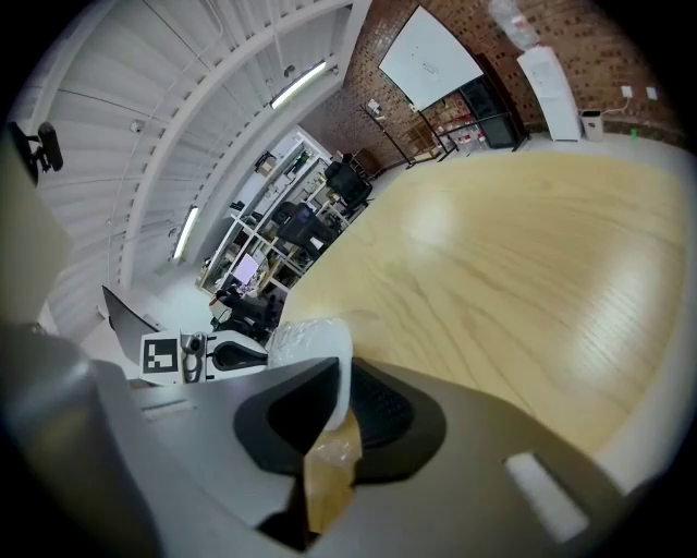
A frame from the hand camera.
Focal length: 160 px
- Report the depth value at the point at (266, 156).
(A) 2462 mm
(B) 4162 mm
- (A) 2462 mm
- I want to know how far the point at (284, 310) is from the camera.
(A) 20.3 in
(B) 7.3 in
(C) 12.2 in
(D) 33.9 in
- (A) 20.3 in
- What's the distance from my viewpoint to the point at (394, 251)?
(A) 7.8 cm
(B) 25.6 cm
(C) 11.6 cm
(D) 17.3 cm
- (B) 25.6 cm
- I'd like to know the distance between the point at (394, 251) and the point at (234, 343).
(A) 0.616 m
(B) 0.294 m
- (B) 0.294 m
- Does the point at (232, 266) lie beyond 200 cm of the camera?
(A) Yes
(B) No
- (A) Yes
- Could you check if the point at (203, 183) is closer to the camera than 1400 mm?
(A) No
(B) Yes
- (A) No
